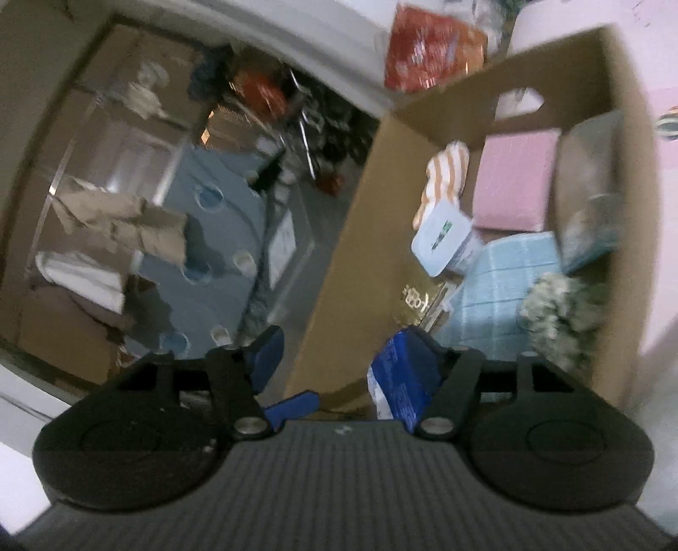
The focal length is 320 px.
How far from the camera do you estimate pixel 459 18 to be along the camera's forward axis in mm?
1107

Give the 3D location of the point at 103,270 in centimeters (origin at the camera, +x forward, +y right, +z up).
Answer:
(165.0, -156.5, -4.6)

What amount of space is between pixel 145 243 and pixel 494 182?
1.99 metres

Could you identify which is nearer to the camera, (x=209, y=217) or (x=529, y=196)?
(x=529, y=196)

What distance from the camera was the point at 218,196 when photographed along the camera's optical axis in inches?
95.88

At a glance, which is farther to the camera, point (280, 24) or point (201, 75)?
point (201, 75)

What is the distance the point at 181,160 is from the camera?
2.30 m

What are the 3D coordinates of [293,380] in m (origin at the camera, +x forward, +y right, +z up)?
(0.376, -0.062, -0.147)

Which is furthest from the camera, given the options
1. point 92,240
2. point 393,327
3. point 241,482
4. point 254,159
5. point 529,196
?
point 254,159

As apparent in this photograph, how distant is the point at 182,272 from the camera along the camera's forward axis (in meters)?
2.38

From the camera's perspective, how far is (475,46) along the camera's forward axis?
1.08 m

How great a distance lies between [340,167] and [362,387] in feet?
6.62

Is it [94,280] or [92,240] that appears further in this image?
[92,240]

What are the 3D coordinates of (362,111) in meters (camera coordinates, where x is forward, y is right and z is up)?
(1.832, 0.123, 0.950)

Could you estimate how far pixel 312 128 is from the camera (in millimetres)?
2018

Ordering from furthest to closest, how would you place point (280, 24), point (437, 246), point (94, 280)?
1. point (94, 280)
2. point (280, 24)
3. point (437, 246)

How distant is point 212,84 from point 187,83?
0.45 meters

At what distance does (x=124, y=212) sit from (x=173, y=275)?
0.99 m

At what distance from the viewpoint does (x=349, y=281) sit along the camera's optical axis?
39.4 cm

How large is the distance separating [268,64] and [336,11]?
3.383 ft

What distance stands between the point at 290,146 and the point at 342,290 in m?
2.11

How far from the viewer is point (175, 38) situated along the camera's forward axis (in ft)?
6.84

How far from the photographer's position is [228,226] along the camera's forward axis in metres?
2.49
